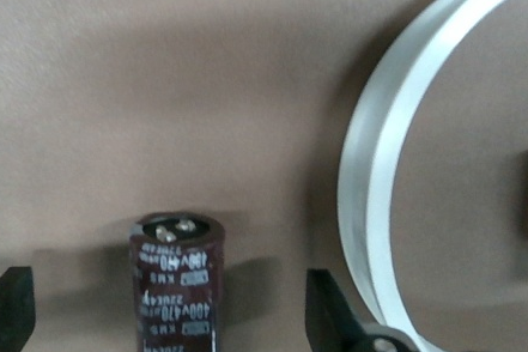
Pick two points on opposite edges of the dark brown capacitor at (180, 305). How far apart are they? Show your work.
Physical size: about 2.4 cm
Opposite edges: (134, 305), (219, 305)
Apparent size = 219 - 134 = 85 px
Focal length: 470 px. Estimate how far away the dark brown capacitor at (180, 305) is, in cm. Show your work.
Distance = focal length * physical size / apparent size = 470 * 2.4 / 85 = 13.3 cm
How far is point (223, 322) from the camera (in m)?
0.17
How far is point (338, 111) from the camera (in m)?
0.16
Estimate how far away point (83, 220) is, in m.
0.16
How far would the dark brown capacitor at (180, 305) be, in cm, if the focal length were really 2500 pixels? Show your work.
Distance = focal length * physical size / apparent size = 2500 * 2.4 / 85 = 70.6 cm
